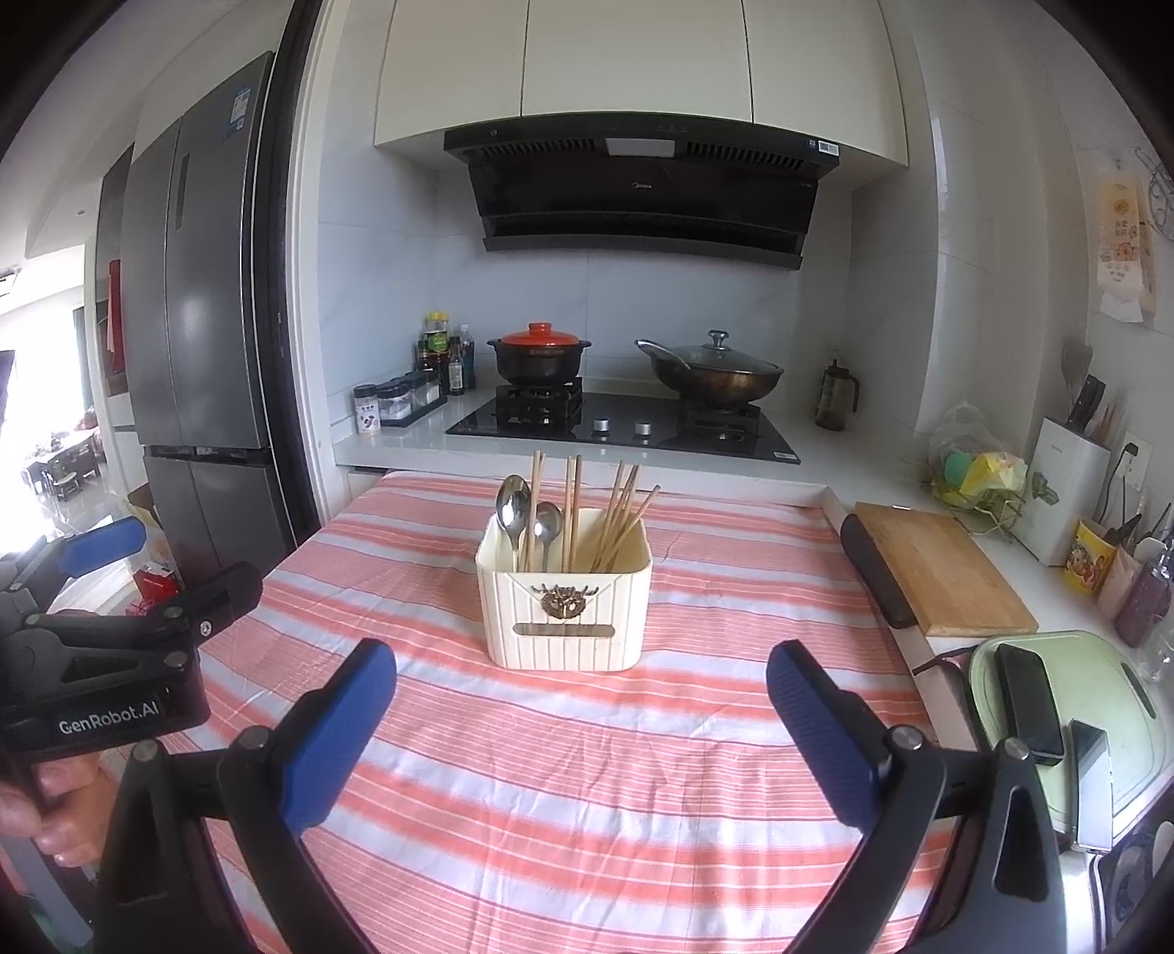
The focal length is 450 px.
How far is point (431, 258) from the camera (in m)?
1.19
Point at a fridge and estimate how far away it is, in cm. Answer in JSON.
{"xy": [242, 521], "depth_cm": 99.7}
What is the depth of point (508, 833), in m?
0.28
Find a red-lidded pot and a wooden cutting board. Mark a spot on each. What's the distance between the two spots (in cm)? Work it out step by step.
Red-lidded pot: at (540, 356), depth ~ 99.1 cm
Wooden cutting board: at (955, 591), depth ~ 42.1 cm
Gap across the image ~ 72.9 cm
Depth gap = 99.1 - 42.1 = 57.0 cm
Straight-line distance = sqrt(gap across the image**2 + depth gap**2) = sqrt(72.9**2 + 57.0**2) = 92.5 cm
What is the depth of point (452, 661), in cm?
45.0
